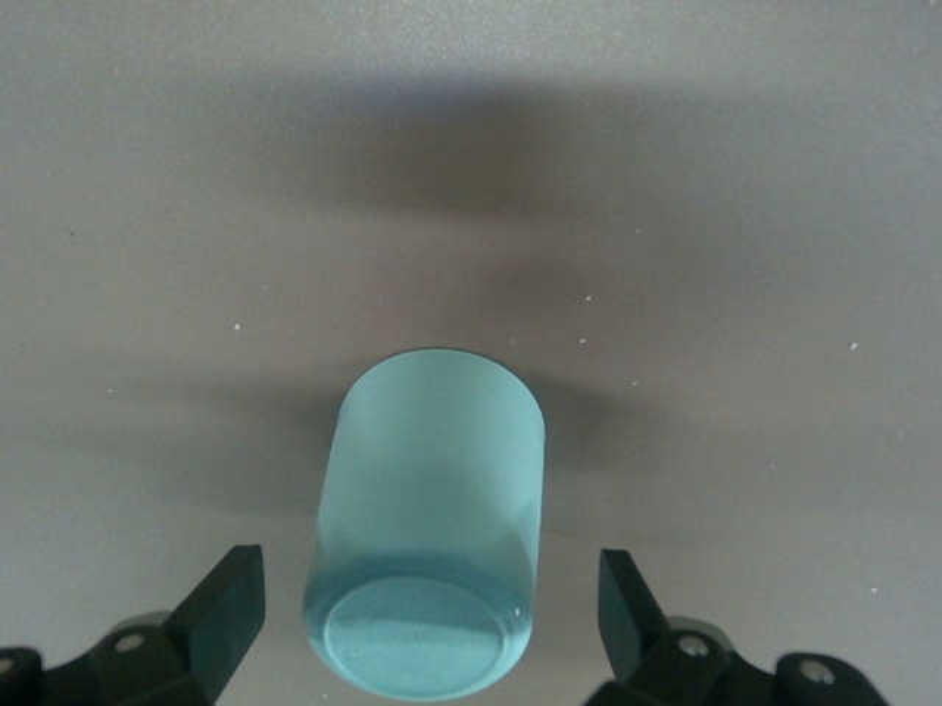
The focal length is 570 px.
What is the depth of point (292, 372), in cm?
19.9
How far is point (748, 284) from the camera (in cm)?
17.8
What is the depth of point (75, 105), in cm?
16.2
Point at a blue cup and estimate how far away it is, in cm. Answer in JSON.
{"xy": [420, 592], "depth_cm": 13.0}
